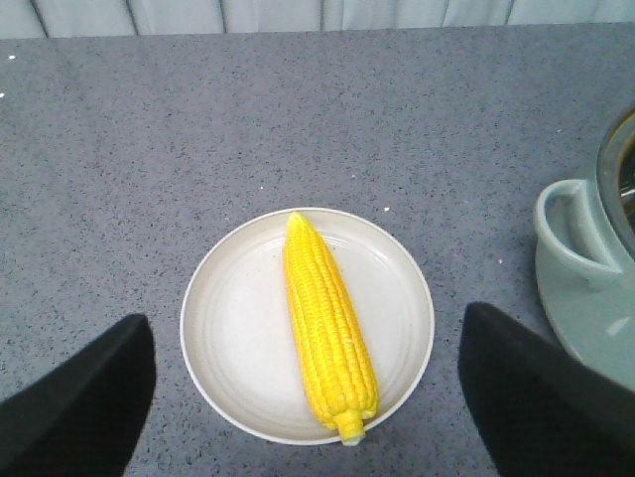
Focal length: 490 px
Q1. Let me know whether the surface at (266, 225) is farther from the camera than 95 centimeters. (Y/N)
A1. N

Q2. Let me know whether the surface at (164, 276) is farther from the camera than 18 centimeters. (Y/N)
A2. Y

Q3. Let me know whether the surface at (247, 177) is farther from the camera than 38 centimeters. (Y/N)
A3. Y

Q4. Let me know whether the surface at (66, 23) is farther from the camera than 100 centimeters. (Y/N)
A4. N

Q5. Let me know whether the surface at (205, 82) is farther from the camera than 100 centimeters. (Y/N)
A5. N

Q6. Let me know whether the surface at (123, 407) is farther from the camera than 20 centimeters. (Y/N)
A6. N

